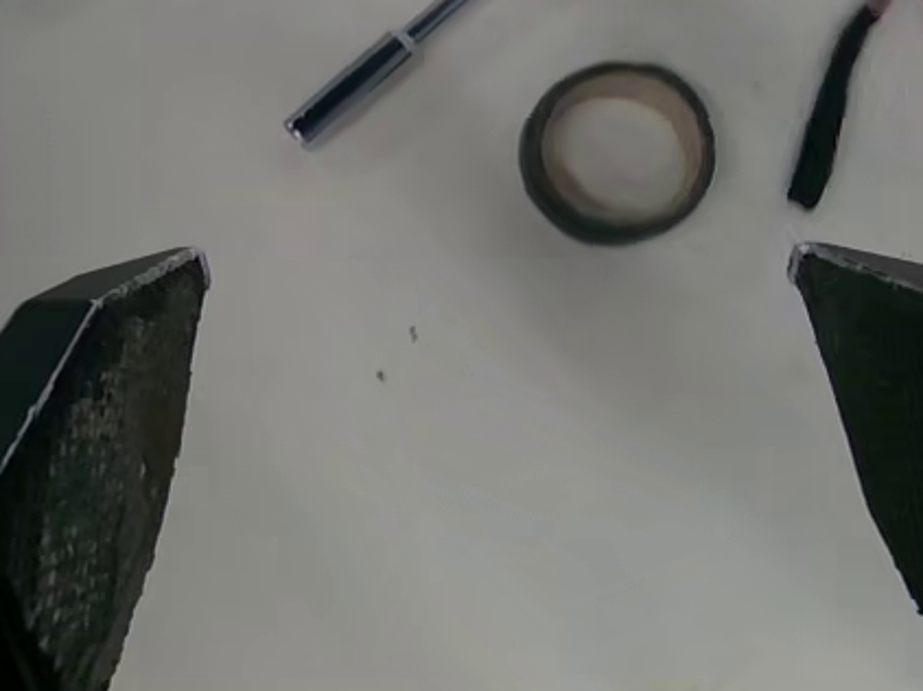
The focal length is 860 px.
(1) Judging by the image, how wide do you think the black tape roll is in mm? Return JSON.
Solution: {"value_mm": 46}
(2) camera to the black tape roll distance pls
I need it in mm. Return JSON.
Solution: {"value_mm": 202}
